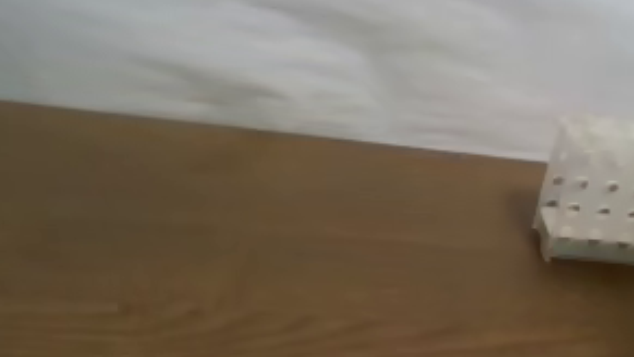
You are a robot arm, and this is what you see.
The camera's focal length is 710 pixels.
What is the distance between the camera and pixel 288,125? Answer in m.
Answer: about 0.644 m
Which is nearest the camera out of pixel 164,308 and pixel 532,153?
Answer: pixel 164,308
Give me the range from the camera to pixel 92,144. Answer in m.
Answer: about 0.585 m
Is the distance from the camera to pixel 140,286 greater than the distance to pixel 240,29? Answer yes or no.
Answer: no
Does the gap between the lens and pixel 190,96 exceed 0.3 m? Answer yes or no.
Answer: yes
How far is pixel 92,144 from pixel 288,125? Answer in m.
Answer: about 0.158 m
